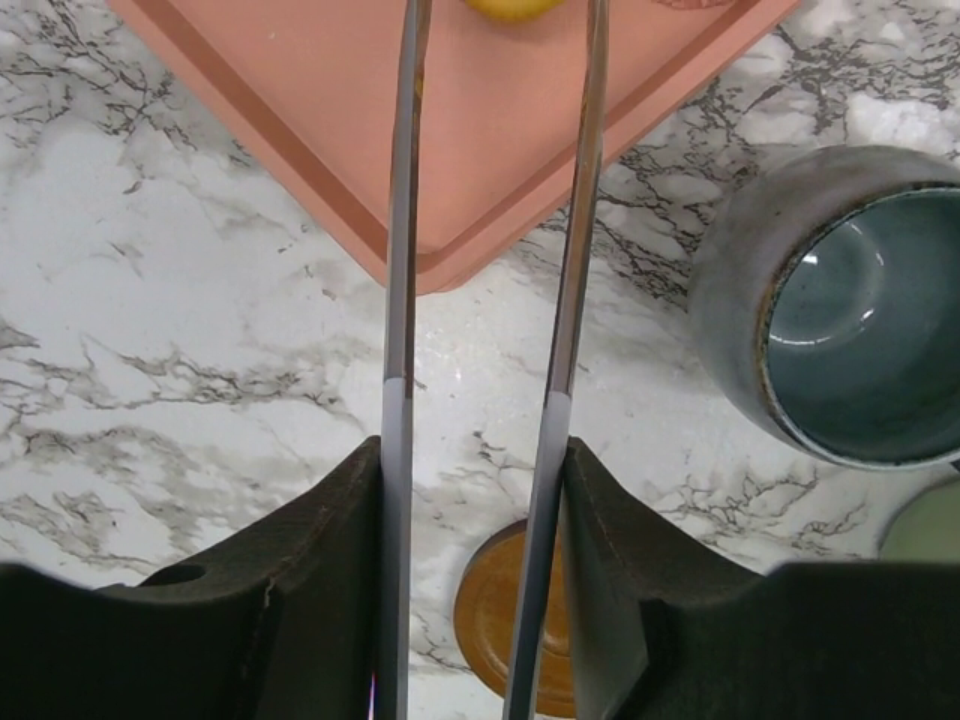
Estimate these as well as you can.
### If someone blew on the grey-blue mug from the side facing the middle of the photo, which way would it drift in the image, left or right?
Right

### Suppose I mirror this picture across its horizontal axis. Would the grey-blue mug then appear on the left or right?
Right

